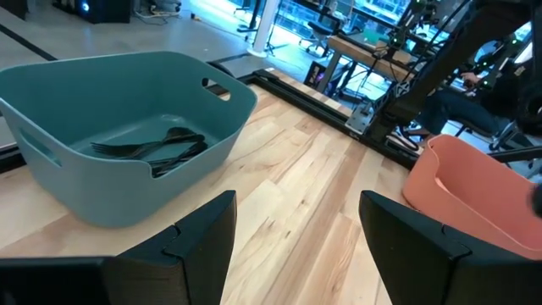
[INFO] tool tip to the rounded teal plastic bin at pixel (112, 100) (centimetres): 38.1
